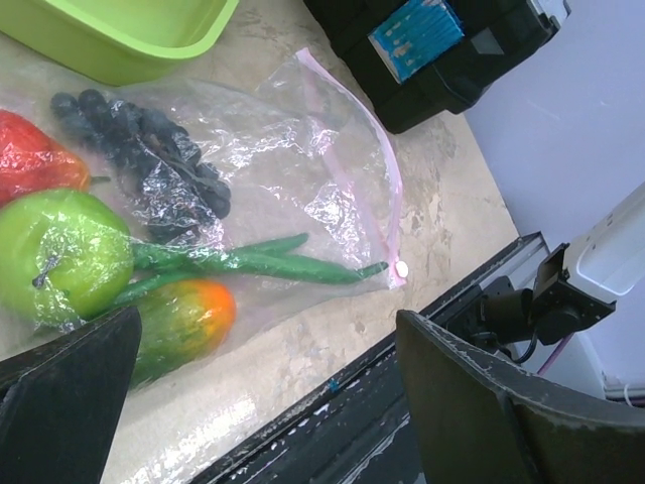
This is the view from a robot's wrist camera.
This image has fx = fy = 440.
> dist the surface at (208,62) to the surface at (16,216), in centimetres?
27.0 centimetres
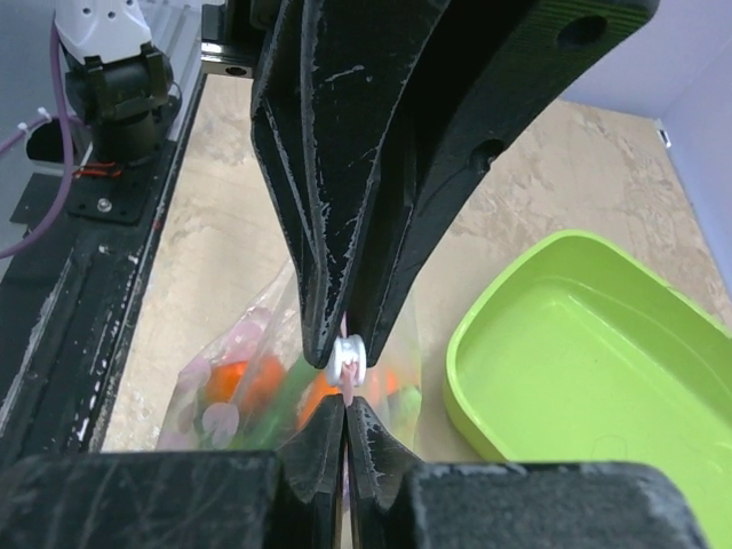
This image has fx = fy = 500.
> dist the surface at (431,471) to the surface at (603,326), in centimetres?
60.1 centimetres
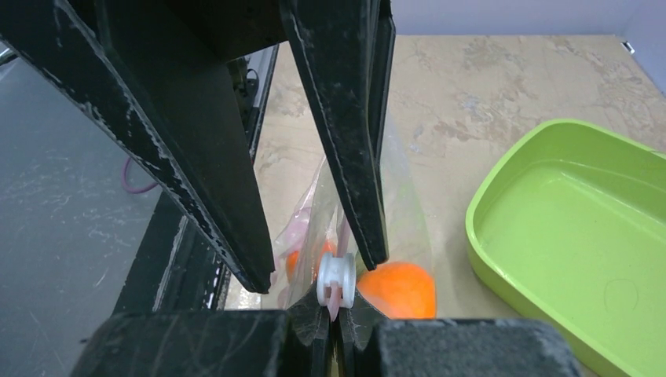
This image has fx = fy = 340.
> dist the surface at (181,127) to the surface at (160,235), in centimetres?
42.7 centimetres
